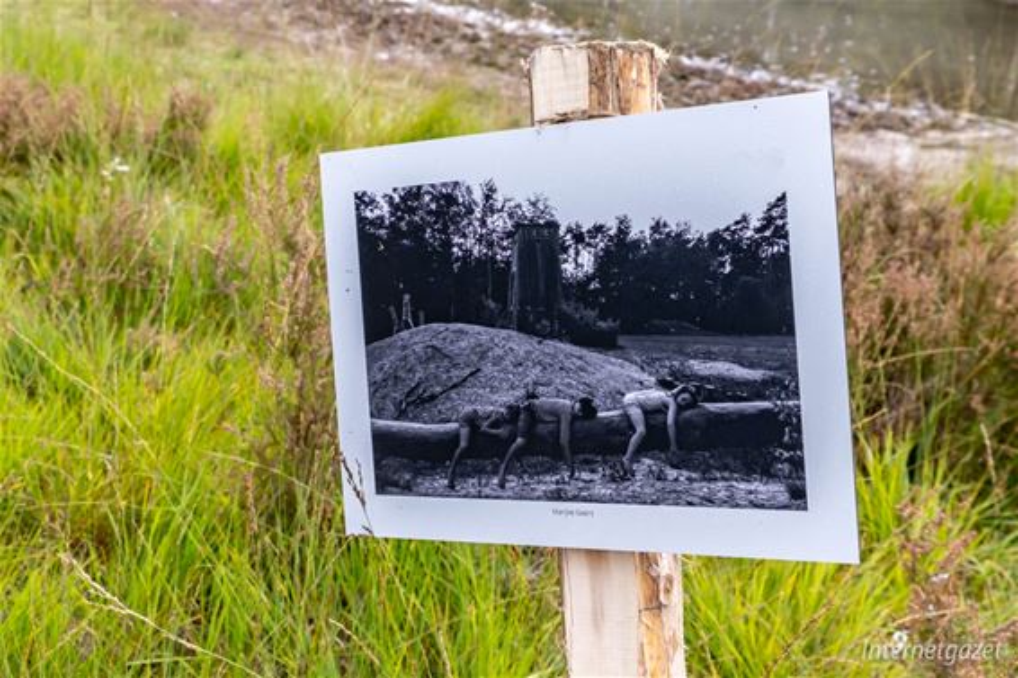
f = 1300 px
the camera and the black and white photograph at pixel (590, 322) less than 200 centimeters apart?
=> Yes
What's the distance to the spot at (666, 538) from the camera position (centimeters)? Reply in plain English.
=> The camera is separated from the spot at (666, 538) by 107.8 centimeters.
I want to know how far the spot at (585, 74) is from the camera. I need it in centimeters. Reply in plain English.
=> The range from the camera to the spot at (585, 74) is 111.2 centimeters.
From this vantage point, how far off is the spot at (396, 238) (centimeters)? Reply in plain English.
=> The estimated depth of the spot at (396, 238) from the camera is 118.9 centimeters.
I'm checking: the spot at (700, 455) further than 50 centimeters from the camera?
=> Yes
